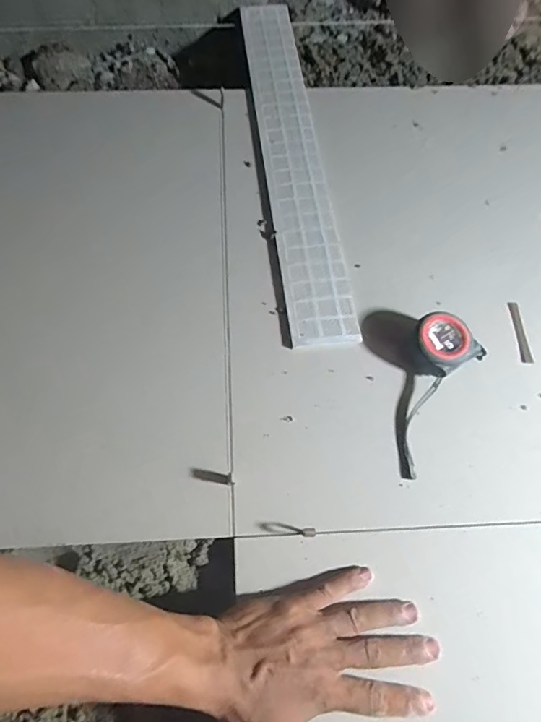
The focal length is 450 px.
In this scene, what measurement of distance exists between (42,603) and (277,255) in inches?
15.66

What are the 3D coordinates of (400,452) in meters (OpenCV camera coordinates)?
(0.125, 0.088, 0.440)

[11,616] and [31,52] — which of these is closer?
[11,616]

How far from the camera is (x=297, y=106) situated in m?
0.617

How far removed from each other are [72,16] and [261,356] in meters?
0.618

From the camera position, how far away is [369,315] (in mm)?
492

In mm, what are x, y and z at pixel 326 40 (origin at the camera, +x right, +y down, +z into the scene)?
(87, -502, 727)

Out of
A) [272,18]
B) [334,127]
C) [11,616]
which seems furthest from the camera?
[272,18]

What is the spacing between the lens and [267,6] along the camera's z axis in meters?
0.681

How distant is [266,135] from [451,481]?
0.468 metres

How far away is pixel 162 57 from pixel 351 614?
0.809 m

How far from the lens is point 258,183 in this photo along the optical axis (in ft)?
1.826

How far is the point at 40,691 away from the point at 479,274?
533mm

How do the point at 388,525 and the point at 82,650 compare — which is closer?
the point at 82,650

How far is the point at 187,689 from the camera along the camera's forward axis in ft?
0.994

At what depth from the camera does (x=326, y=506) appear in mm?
420

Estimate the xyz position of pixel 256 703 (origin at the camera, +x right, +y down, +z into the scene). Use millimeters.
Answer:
(-11, 249, 323)

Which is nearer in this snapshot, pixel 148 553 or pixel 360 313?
pixel 148 553

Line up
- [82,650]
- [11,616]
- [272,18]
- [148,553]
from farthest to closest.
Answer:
[272,18]
[148,553]
[82,650]
[11,616]

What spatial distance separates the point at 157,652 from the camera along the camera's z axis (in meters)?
0.296

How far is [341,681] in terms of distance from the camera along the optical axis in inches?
13.46

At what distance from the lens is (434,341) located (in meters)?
0.453

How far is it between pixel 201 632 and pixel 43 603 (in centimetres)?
12.6
